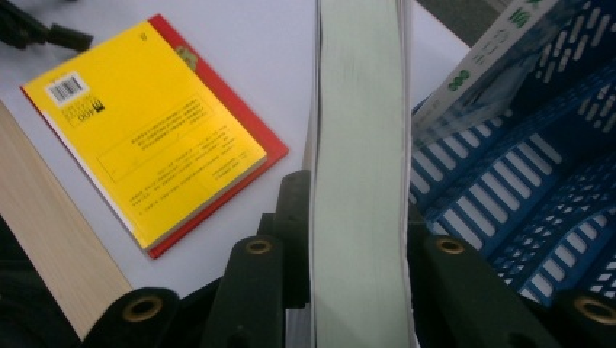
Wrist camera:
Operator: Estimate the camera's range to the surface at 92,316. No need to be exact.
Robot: About 301mm
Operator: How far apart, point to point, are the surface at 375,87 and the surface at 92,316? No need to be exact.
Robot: About 354mm
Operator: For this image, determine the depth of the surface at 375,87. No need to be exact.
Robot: About 78mm
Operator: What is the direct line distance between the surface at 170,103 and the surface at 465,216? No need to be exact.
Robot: About 343mm
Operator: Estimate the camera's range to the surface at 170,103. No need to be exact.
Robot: About 329mm
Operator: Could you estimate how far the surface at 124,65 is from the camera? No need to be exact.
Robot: About 340mm
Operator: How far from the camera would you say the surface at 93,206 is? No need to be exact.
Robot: About 323mm
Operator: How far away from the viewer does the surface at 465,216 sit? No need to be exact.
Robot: About 352mm
